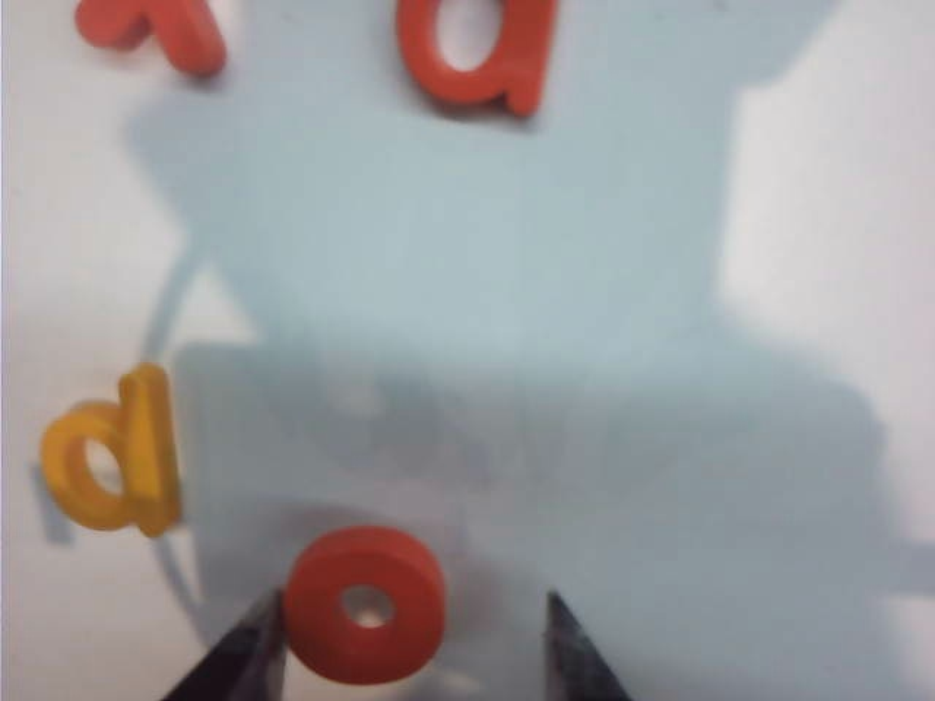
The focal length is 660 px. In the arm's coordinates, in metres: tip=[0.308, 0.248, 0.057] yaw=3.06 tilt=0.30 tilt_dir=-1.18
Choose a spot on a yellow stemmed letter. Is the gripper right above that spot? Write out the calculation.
Yellow stemmed letter: pixel (114, 451)
Where the gripper would land: (430, 562)
Offset right in the image ≈ -0.058 m
Offset up in the image ≈ 0.011 m
Image right, in the arm's axes = (cos(yaw), sin(yaw)) = (cos(3.06), sin(3.06)) = (-0.997, 0.082)
Image up, in the arm's axes = (-sin(yaw), cos(yaw)) = (-0.082, -0.997)
Move = offset right × image right + offset up × image up = -0.058 × (-0.997, 0.082) + 0.011 × (-0.082, -0.997) = (0.057, -0.016) m
Target = tip + move = (0.308, 0.248) + (0.057, -0.016) = (0.365, 0.232) m
Length of the move = √(0.057² + (-0.016)²) = 0.059 m
Lined up (within 0.02 m)? 0.059 ≥ 0.02, so no
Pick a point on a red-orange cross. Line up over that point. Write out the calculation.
Red-orange cross: pixel (154, 25)
Where the gripper would land: (430, 562)
Offset right in the image ≈ -0.040 m
Offset up in the image ≈ 0.079 m
Image right, in the arm's axes = (cos(yaw), sin(yaw)) = (cos(3.06), sin(3.06)) = (-0.997, 0.082)
Image up, in the arm's axes = (-sin(yaw), cos(yaw)) = (-0.082, -0.997)
Move = offset right × image right + offset up × image up = -0.040 × (-0.997, 0.082) + 0.079 × (-0.082, -0.997) = (0.033, -0.082) m
Target = tip + move = (0.308, 0.248) + (0.033, -0.082) = (0.341, 0.166) m
Length of the move = √(0.033² + (-0.082)²) = 0.088 m
Lined up to begin with (within 0.02 m)? 0.088 ≥ 0.02, so no
